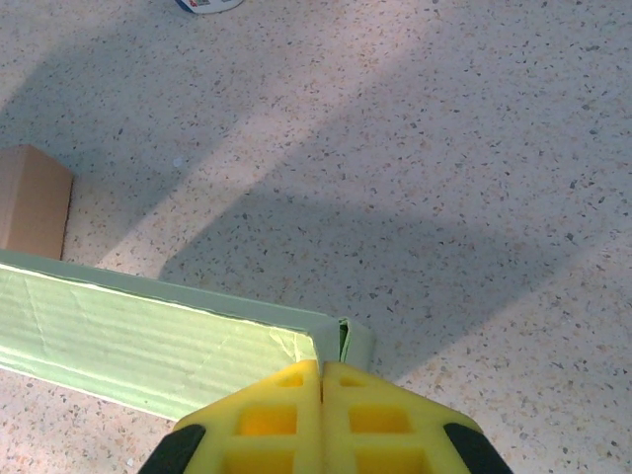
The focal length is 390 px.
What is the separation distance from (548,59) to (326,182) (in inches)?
6.38

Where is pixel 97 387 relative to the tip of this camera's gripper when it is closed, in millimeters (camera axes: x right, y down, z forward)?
(-76, 15, 37)

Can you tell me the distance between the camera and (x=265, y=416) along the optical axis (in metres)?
0.072

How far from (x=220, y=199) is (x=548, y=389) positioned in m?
0.217

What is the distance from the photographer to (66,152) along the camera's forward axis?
1.005 ft

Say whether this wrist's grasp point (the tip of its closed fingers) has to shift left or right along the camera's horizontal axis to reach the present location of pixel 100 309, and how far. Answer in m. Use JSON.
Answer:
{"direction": "left", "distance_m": 0.073}

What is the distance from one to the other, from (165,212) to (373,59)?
18.2 cm

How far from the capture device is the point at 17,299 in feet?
0.446

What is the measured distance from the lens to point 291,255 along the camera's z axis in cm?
23.7

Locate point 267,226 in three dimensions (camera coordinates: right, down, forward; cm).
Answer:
(-3.2, -0.9, 24.7)

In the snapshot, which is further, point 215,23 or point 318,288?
point 215,23

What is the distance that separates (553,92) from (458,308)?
0.489 ft

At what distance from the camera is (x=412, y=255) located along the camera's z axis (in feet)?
0.728

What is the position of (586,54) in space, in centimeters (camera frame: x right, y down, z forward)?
(16.8, -11.7, 24.0)

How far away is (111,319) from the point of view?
0.126 metres

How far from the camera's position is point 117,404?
0.229m

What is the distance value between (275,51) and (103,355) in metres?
0.250

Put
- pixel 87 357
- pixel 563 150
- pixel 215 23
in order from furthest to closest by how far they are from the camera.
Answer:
1. pixel 215 23
2. pixel 563 150
3. pixel 87 357

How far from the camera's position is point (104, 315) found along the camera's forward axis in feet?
0.414

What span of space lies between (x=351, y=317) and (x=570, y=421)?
11.5 cm

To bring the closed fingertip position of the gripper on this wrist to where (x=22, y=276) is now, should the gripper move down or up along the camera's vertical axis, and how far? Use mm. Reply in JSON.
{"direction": "up", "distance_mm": 23}

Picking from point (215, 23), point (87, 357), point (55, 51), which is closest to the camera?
point (87, 357)

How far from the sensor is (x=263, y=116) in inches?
10.90

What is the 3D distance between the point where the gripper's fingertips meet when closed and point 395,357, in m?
0.123

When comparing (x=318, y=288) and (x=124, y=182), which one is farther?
(x=124, y=182)

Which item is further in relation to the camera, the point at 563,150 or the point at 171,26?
the point at 171,26

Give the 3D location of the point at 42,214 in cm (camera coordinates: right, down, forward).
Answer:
(-18.7, -1.8, 26.0)
